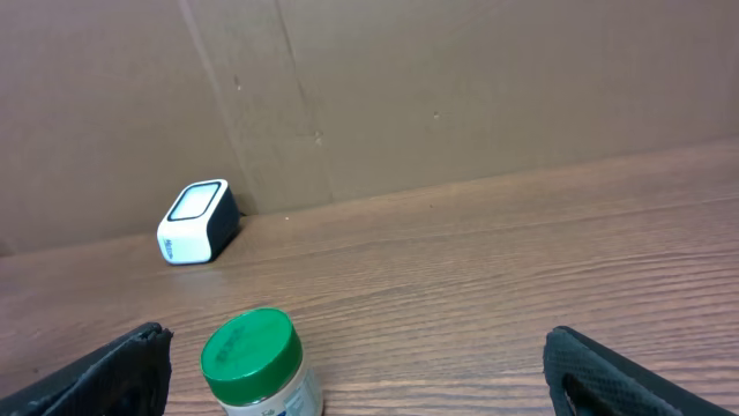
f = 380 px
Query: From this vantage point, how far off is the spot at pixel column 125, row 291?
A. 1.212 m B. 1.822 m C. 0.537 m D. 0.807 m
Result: C. 0.537 m
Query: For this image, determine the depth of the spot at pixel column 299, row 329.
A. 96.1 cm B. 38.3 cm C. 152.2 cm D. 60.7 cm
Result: B. 38.3 cm
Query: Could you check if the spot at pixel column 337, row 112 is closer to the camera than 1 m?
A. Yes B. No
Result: A. Yes
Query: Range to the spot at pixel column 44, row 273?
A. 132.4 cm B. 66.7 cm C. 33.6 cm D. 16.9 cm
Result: B. 66.7 cm
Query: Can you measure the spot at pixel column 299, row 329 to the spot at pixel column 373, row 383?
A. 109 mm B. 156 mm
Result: A. 109 mm
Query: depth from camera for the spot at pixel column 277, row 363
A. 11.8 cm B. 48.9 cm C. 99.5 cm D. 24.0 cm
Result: D. 24.0 cm
